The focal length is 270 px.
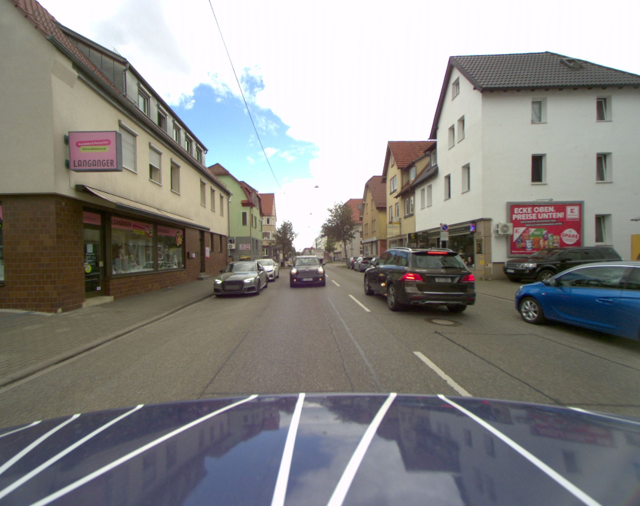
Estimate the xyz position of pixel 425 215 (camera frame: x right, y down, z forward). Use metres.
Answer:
(7.97, -2.84, 21.35)

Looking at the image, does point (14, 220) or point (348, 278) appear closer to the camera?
point (14, 220)

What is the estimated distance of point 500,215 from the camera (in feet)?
47.6

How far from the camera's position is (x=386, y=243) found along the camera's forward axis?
113 ft

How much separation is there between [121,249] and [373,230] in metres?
30.6

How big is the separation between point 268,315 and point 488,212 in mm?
12756

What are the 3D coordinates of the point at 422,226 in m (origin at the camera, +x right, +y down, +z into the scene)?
(7.96, -2.02, 21.70)

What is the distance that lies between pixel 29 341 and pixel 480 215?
1755 centimetres

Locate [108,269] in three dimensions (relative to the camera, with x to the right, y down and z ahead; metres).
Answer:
(-7.02, 0.53, 8.46)

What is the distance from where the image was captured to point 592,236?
48.5 ft

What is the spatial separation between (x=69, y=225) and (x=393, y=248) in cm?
2777

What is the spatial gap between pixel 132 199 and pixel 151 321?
5251 mm

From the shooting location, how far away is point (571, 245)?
576 inches

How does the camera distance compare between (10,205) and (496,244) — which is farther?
(496,244)

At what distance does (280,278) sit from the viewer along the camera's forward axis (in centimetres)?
2001

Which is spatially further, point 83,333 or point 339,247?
point 339,247

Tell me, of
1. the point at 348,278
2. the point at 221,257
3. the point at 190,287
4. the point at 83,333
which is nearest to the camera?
the point at 83,333

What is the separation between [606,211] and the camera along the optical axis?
14.8m

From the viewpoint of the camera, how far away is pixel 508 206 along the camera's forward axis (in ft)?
47.6

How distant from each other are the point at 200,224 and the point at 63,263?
9403 mm

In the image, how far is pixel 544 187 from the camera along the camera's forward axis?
14.6 m

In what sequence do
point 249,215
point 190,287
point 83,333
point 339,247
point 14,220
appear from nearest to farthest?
point 83,333 → point 14,220 → point 190,287 → point 249,215 → point 339,247

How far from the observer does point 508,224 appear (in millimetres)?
14028
